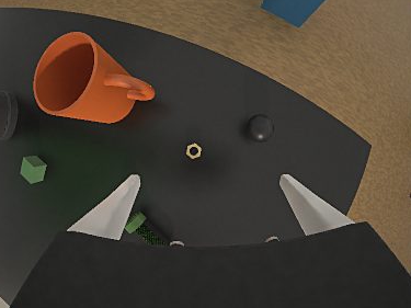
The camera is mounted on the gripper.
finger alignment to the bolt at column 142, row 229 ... Left by 7.8 cm, down by 10.4 cm
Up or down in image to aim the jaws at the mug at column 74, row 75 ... Up
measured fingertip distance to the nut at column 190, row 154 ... 9.1 cm
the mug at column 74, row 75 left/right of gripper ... Left
